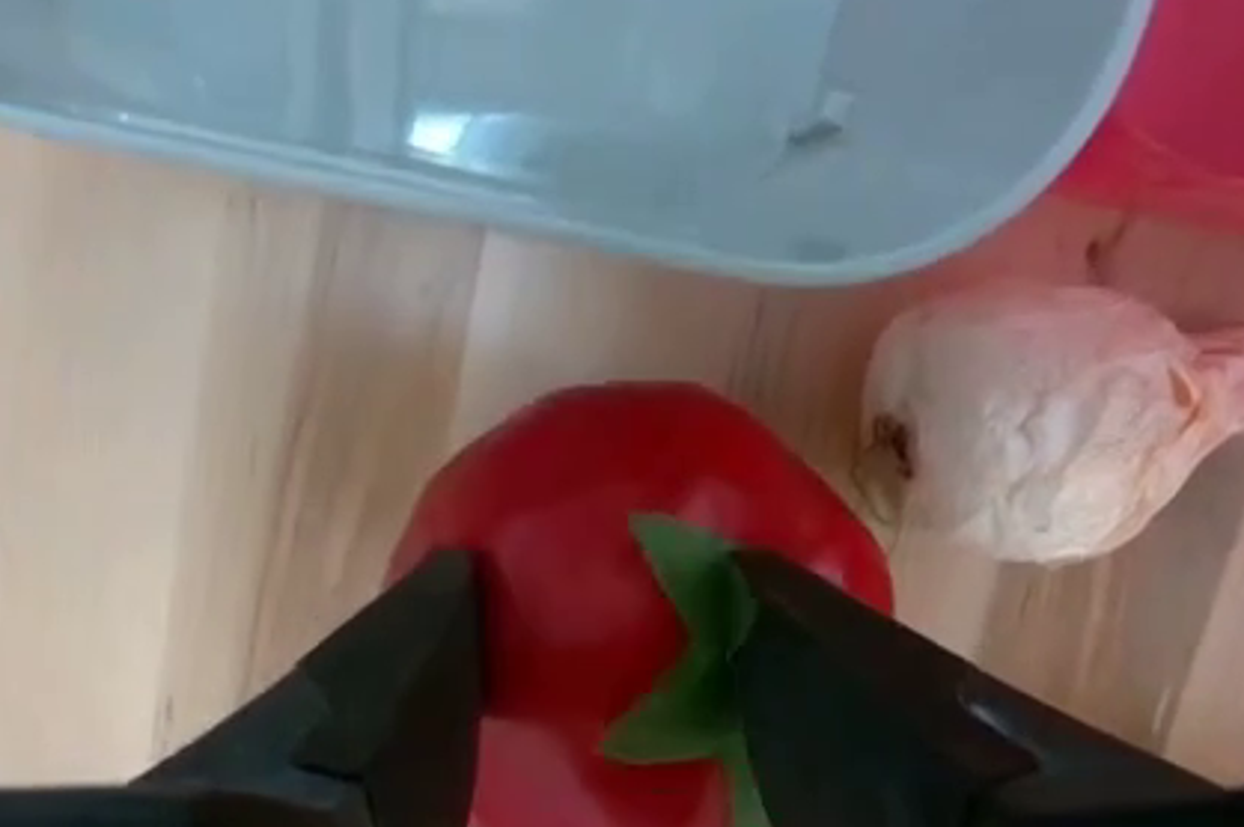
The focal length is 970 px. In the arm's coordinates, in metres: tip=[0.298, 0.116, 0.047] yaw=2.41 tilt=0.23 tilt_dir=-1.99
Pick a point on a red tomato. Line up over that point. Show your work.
Red tomato: at (617, 450)
Going straight down, the gripper lands at: (607, 597)
Gap right in the picture ≈ 0.001 m
Gap up in the picture ≈ 0.017 m
Picture right, in the arm's axes = (cos(yaw), sin(yaw)) = (cos(2.41), sin(2.41)) = (-0.744, 0.668)
Picture up, in the arm's axes = (-sin(yaw), cos(yaw)) = (-0.668, -0.744)
Move = gap right · picture right + gap up · picture up = 0.001 · (-0.744, 0.668) + 0.017 · (-0.668, -0.744) = (-0.012, -0.012) m
Goal = tip + move = (0.298, 0.116) + (-0.012, -0.012) = (0.286, 0.104) m
Distance to move = √((-0.012)² + (-0.012)²) = 0.017 m
Lined up before moving (within 0.02 m)? 0.017 < 0.02, so yes
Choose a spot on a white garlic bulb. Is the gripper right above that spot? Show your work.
White garlic bulb: at (1049, 409)
Going straight down, the gripper lands at: (607, 597)
Gap right in the picture ≈ 0.054 m
Gap up in the picture ≈ 0.020 m
Picture right, in the arm's axes = (cos(yaw), sin(yaw)) = (cos(2.41), sin(2.41)) = (-0.744, 0.668)
Picture up, in the arm's axes = (-sin(yaw), cos(yaw)) = (-0.668, -0.744)
Move = gap right · picture right + gap up · picture up = 0.054 · (-0.744, 0.668) + 0.020 · (-0.668, -0.744) = (-0.054, 0.021) m
Goal = tip + move = (0.298, 0.116) + (-0.054, 0.021) = (0.244, 0.137) m
Distance to move = √((-0.054)² + 0.021²) = 0.058 m
Lined up (within 0.02 m)? 0.058 ≥ 0.02, so no
